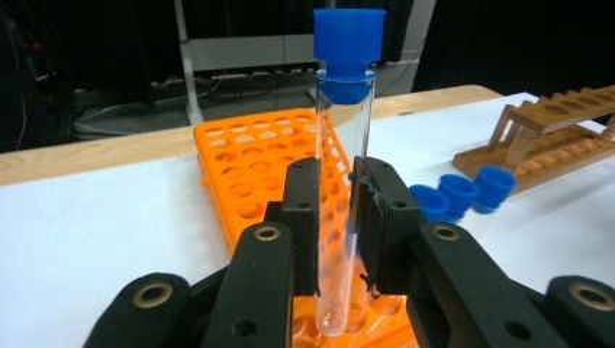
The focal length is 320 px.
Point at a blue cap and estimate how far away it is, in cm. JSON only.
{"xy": [496, 181], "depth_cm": 14.2}
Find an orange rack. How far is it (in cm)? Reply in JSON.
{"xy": [250, 144], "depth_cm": 27.9}
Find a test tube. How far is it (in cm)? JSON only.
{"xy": [344, 26], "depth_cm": 5.9}
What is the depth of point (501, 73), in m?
1.203
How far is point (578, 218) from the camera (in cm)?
30.4
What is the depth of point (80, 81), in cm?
165.8
